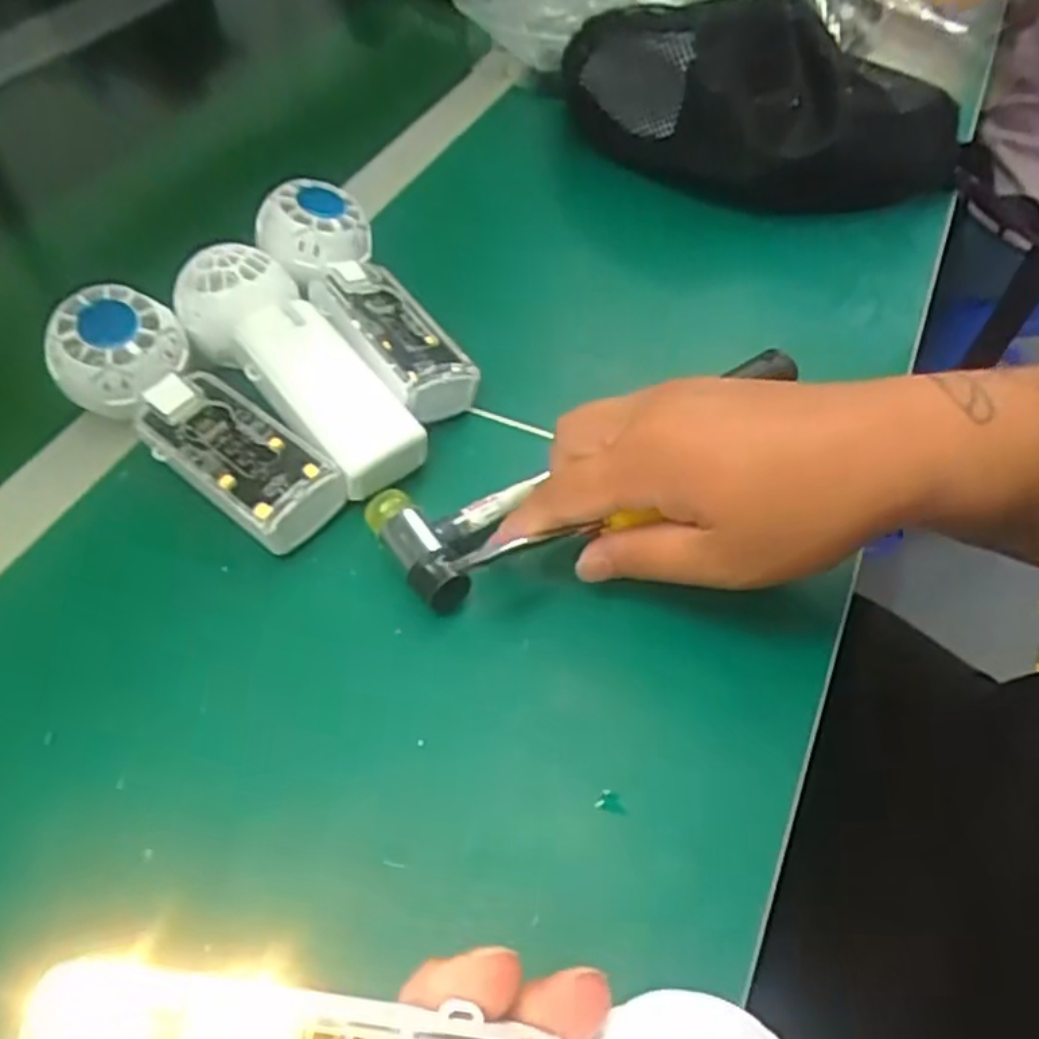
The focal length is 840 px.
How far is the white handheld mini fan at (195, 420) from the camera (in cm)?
39.6
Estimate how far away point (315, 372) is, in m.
0.398
